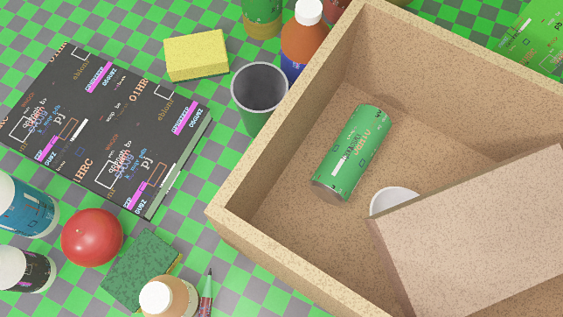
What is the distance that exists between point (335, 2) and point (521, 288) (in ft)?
1.423

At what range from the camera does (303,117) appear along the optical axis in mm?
512

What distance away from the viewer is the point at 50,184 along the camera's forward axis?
0.577m

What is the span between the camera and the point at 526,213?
0.438 meters

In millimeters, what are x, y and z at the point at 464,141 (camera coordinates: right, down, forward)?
(246, -23, 593)

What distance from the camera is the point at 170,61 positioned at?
60.3cm

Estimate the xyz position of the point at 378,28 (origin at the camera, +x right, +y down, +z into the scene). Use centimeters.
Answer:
(11.0, -14.9, 50.0)

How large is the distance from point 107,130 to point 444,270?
44.3 cm

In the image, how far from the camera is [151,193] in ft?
1.775

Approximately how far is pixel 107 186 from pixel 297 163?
0.251m

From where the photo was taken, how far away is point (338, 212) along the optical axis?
1.856ft

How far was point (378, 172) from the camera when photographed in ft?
1.921

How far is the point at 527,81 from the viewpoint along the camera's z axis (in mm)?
446

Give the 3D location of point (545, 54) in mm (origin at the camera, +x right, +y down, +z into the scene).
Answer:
(319, -126, 539)

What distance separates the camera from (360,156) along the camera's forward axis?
54.0 centimetres
